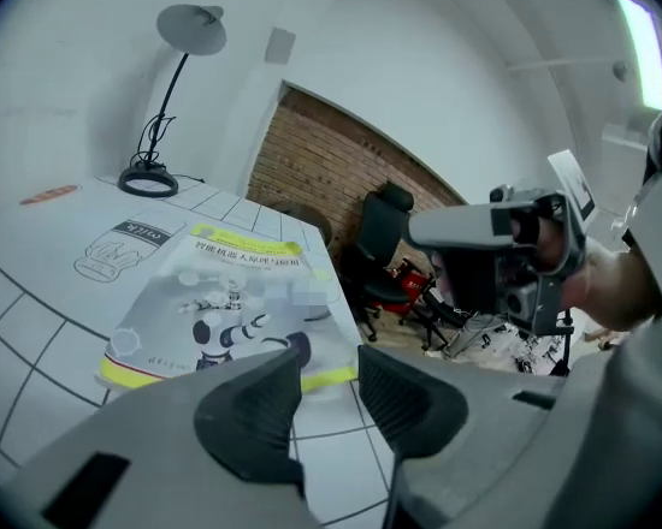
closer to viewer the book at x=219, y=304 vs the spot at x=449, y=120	The book at x=219, y=304
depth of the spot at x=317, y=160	51 inches
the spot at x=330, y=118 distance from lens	46 inches
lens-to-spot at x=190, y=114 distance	18 inches
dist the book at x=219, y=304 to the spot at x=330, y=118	60 inches
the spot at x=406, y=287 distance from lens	67 inches
